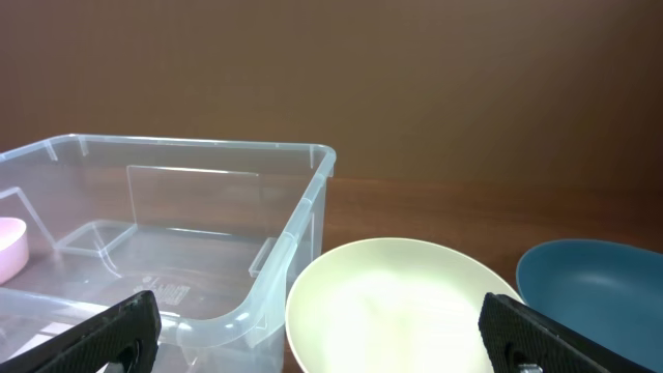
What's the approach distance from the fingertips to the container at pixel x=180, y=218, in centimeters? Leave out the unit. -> 33.0
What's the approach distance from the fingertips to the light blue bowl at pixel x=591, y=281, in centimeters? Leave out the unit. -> 21.0
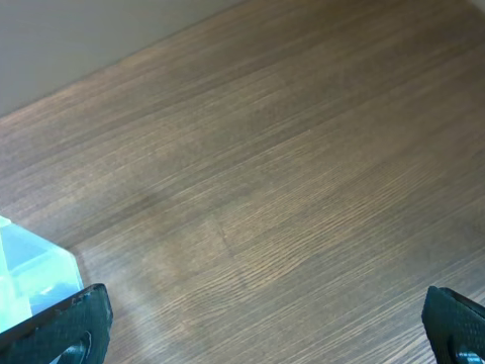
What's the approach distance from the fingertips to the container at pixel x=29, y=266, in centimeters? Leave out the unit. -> 16.1
